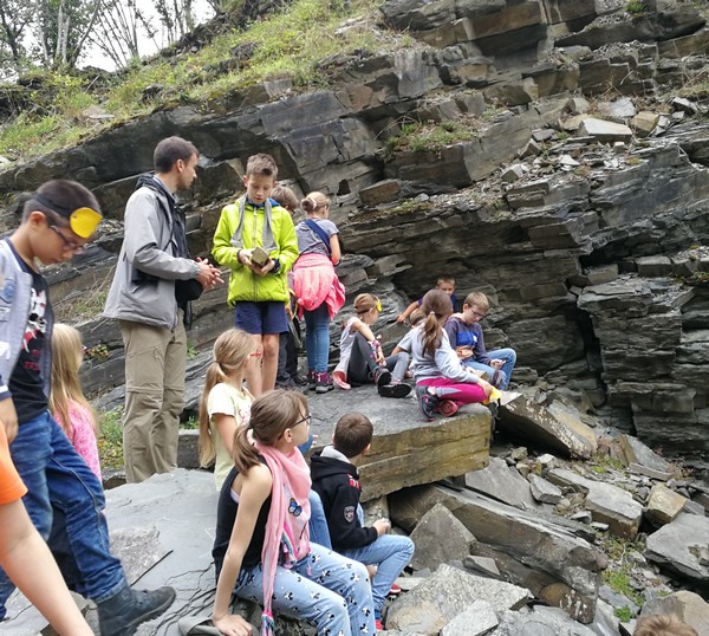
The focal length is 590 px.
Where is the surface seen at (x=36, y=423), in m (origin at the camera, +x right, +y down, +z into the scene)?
(-1.36, 0.45, 2.51)

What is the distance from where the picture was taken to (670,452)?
1026 cm

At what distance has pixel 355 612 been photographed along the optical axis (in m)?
3.34

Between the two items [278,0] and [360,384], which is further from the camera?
[278,0]

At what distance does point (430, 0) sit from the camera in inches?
518

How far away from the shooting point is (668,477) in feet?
30.1

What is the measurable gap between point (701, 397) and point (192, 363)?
8335mm

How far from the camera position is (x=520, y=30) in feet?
41.5

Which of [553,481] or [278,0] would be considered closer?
[553,481]

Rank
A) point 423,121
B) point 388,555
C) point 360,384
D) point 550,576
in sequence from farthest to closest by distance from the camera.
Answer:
point 423,121, point 360,384, point 550,576, point 388,555

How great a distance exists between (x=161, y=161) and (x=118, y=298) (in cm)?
114

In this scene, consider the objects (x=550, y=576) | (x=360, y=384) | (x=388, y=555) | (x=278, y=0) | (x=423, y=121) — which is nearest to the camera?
(x=388, y=555)

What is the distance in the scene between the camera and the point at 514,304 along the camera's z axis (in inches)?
423

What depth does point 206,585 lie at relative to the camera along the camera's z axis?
3.46m

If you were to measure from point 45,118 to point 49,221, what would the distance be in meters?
12.7

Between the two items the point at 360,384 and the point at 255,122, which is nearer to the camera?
the point at 360,384

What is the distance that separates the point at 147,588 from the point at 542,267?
861 centimetres

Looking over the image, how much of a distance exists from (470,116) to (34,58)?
1600 centimetres

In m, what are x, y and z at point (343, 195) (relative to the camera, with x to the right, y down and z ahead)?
(-0.21, -2.26, 10.91)

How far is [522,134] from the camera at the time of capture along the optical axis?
37.8 feet

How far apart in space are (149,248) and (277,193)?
90.9 inches

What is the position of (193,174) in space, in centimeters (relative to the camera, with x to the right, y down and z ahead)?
(-133, -118, 486)

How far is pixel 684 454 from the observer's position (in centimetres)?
1023
